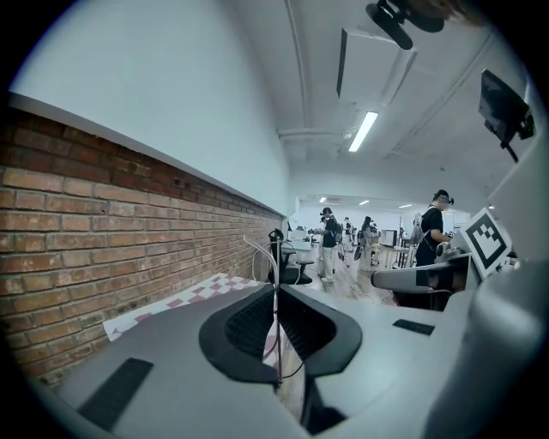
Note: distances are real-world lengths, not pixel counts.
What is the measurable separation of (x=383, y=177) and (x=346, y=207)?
1673 millimetres

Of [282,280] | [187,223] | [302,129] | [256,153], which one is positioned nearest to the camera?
[187,223]

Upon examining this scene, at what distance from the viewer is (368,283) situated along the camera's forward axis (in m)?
2.37

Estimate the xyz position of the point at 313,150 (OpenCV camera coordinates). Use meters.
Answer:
(1.018, -1.830, 3.038)

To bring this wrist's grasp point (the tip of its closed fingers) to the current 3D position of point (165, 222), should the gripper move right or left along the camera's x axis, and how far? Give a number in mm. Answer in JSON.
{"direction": "left", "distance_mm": 549}

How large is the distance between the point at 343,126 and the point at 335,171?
4.366 feet

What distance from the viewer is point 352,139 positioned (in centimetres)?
197.8

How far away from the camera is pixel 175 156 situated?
43.2 centimetres

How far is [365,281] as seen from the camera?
2477 millimetres

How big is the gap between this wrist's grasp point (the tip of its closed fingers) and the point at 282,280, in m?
1.67

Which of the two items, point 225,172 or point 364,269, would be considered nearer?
point 225,172

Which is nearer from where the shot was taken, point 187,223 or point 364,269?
point 187,223

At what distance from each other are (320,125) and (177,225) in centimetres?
288.2

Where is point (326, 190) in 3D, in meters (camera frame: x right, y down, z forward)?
(1.410, -0.818, 3.314)

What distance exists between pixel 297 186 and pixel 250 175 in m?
2.56

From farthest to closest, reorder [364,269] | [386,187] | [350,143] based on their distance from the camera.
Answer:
[364,269], [386,187], [350,143]

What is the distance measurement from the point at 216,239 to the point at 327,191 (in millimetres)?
3159

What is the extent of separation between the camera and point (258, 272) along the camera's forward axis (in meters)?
1.92

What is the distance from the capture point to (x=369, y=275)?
2792 millimetres

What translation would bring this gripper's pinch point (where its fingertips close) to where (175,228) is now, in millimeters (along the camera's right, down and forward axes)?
(-535, -13, 484)

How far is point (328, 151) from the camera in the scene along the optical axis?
2971 millimetres

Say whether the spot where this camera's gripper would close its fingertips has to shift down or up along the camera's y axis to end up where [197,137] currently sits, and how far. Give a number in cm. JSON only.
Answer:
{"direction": "up", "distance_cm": 47.0}

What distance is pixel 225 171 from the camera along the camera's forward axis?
0.79 metres

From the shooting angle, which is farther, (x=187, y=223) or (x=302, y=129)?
(x=302, y=129)

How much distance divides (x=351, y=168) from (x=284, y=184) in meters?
2.03

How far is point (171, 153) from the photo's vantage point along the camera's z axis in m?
0.41

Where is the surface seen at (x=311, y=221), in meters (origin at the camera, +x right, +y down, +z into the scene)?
(1.346, 0.026, 4.531)
